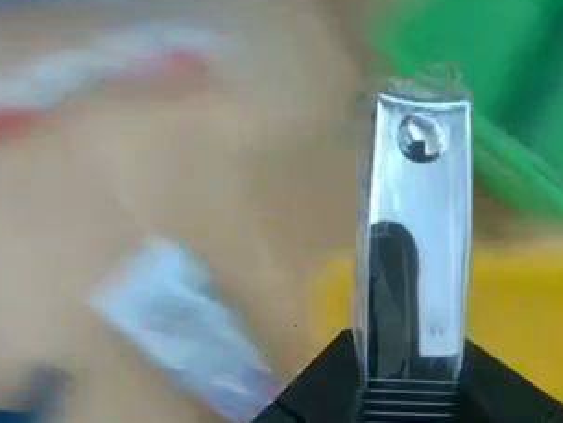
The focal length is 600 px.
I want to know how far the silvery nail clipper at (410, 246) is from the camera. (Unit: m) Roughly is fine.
0.08 m

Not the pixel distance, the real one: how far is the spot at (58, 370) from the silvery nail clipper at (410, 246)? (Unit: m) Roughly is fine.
0.18 m

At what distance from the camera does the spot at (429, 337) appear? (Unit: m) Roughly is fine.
0.08 m

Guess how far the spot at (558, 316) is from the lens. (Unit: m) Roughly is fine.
0.23 m

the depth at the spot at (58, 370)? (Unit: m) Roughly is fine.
0.22 m

